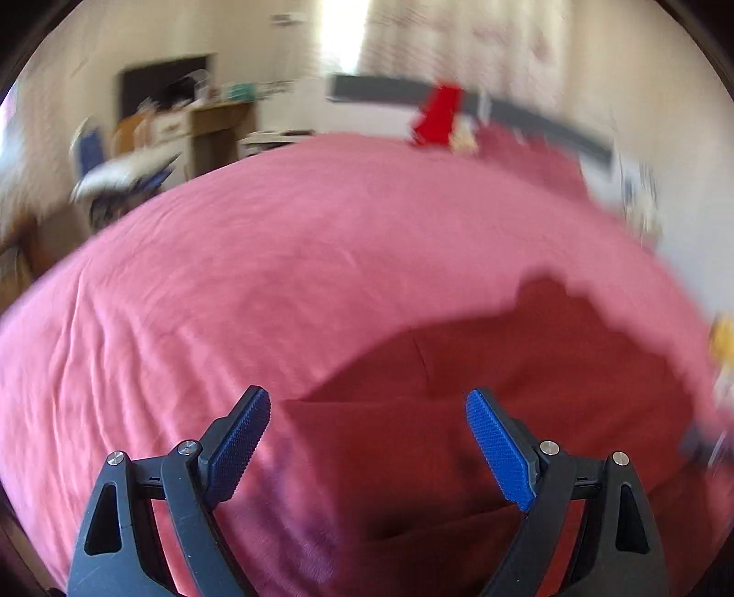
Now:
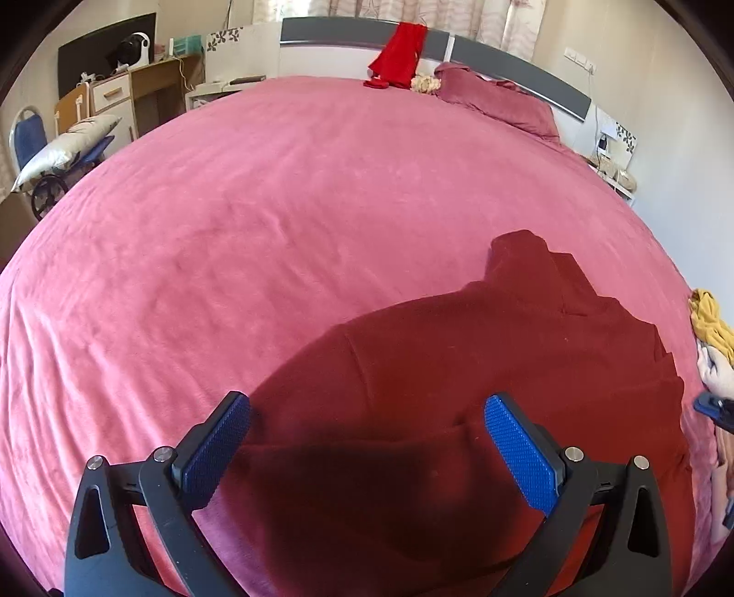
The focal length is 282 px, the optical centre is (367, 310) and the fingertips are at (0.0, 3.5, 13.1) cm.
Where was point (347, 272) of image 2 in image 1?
[408, 297]
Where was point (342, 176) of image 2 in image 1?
[399, 227]
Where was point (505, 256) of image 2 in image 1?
[530, 295]
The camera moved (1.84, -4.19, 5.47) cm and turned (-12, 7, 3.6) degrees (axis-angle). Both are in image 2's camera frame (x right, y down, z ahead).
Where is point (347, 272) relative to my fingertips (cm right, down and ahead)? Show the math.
Match in image 1: (408, 297)
Lens distortion: small
Without the rotation = (408, 297) rotated by (12, -7, -3.6) degrees = (371, 235)
Disparity in y = 235 − 272 = -37 px
Pixels from centre = 235 − 310 = -75 px
Depth = (focal length × move down − pixels from centre × move ahead) ÷ disparity = (282 × (-4.19) − (-75) × 5.47) ÷ (-37) = (-1181.58 − (-410.25)) ÷ (-37) = -771.33 ÷ (-37) = 20.8 cm
Right of the camera = (x − centre x) × depth ÷ focal length = (347 − 367) × 20.8 ÷ 282 = -1.5 cm
Down from the camera = (y − centre y) × depth ÷ focal length = (272 − 310) × 20.8 ÷ 282 = -2.8 cm
From the fingertips = (right, down, depth) − fingertips = (-1.5, -2.8, 20.8) − (0.0, 3.5, 13.1) = (-1.5, -6.3, 7.7) cm
Would the fingertips close on that exact spot? no
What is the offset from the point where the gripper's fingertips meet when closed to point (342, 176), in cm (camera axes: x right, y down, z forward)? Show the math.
Match in image 1: (399, 227)
Lens distortion: too large to triangulate
Depth by eye ≈ 30.4 cm
Right of the camera ≈ -2.9 cm
Down from the camera ≈ -15.7 cm
From the fingertips = (right, down, depth) − fingertips = (-2.9, -15.7, 30.4) − (0.0, 3.5, 13.1) = (-2.9, -19.2, 17.3) cm
Would the fingertips close on that exact spot? no
